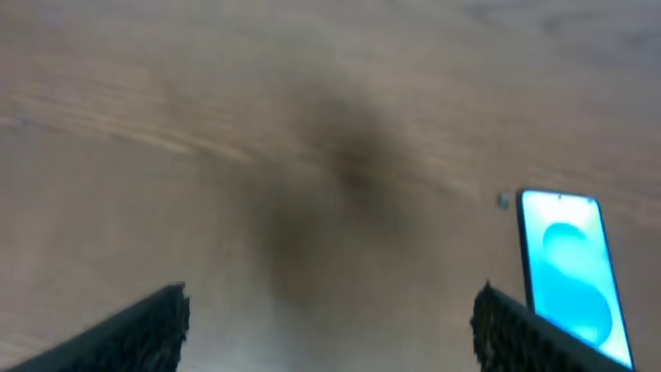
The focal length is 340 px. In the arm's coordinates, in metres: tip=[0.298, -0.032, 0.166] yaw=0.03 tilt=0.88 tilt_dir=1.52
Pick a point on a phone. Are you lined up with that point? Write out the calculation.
Phone: at (572, 298)
Spot straight below the gripper: (307, 323)
Offset right in the picture ≈ 0.214 m
Offset up in the picture ≈ 0.021 m
Picture right, in the arm's axes = (cos(yaw), sin(yaw)) = (cos(0.03), sin(0.03)) = (1.000, 0.030)
Picture up, in the arm's axes = (-sin(yaw), cos(yaw)) = (-0.030, 1.000)
Move = offset right × picture right + offset up × picture up = 0.214 × (1.000, 0.030) + 0.021 × (-0.030, 1.000) = (0.213, 0.027) m
New position = tip + move = (0.298, -0.032) + (0.213, 0.027) = (0.511, -0.005) m
Distance to move = √(0.213² + 0.027²) = 0.215 m
Lined up (within 0.02 m)? 0.215 ≥ 0.02, so no
